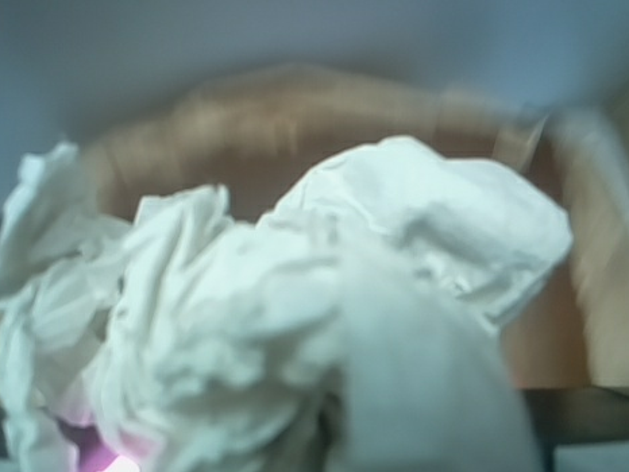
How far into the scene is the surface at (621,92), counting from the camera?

About 9.8in.

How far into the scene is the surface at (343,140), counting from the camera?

About 8.9in.

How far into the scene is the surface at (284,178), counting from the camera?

About 9.5in.

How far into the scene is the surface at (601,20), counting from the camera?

About 8.4in.

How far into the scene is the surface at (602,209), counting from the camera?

About 9.5in.

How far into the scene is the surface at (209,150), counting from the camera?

About 8.7in.

